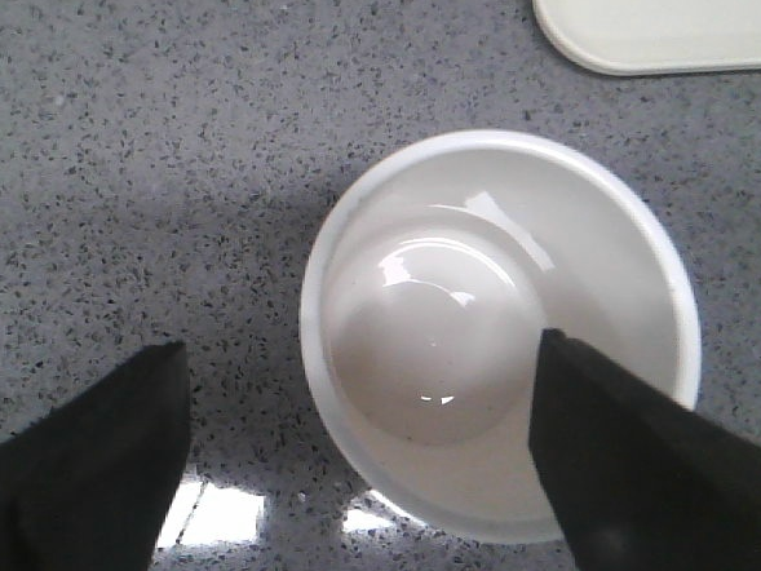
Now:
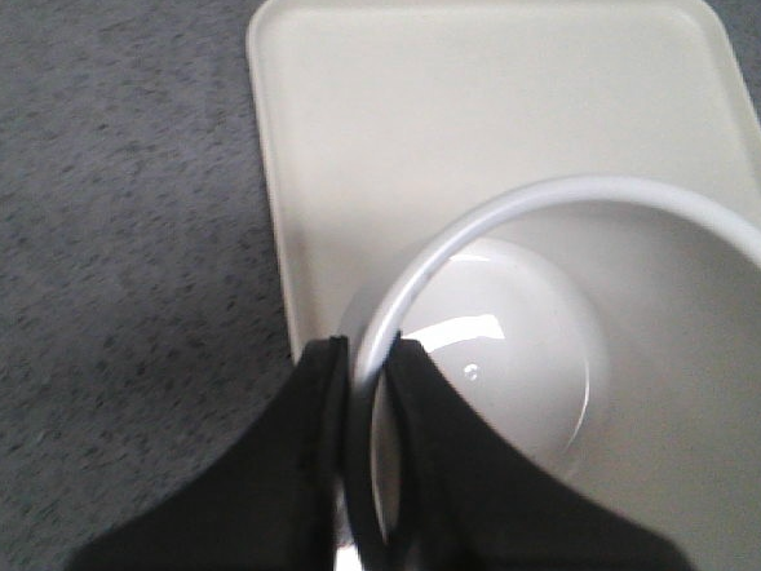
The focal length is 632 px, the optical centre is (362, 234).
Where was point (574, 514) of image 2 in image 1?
on the gripper
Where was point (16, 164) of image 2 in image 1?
out of view
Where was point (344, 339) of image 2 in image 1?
on the gripper
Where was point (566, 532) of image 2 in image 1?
on the gripper
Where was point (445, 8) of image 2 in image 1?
out of view
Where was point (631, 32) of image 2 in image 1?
out of view
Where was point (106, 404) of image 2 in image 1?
[340, 39]
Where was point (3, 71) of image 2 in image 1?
out of view
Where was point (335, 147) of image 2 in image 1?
out of view
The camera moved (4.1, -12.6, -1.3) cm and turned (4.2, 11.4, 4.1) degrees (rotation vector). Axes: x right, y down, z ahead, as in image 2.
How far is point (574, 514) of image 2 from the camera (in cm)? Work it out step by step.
Match in image 1: it moves with the camera, so can't triangulate
Estimated depth ≈ 6.4 cm
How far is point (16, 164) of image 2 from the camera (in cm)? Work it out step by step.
Match in image 1: out of view, so can't triangulate
Estimated depth ≈ 28.2 cm
